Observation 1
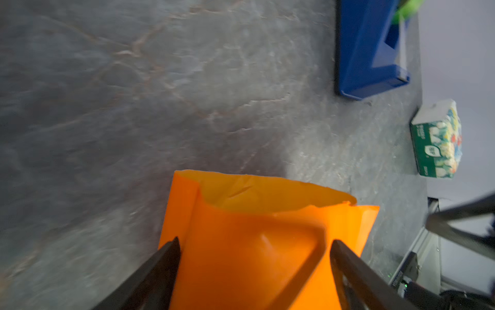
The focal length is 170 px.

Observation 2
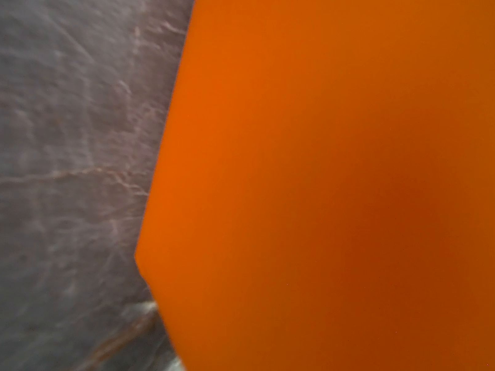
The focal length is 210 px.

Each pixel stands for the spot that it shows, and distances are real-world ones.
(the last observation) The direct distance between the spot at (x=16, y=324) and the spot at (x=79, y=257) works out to 17 millimetres.
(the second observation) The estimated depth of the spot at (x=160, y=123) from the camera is 63 millimetres.
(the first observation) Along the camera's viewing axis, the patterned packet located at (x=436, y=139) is 365 millimetres out.
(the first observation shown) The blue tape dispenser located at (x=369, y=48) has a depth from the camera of 205 millimetres.
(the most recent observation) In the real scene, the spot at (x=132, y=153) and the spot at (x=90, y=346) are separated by 54 millimetres, point to point.
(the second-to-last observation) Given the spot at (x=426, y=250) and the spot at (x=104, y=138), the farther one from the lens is the spot at (x=426, y=250).
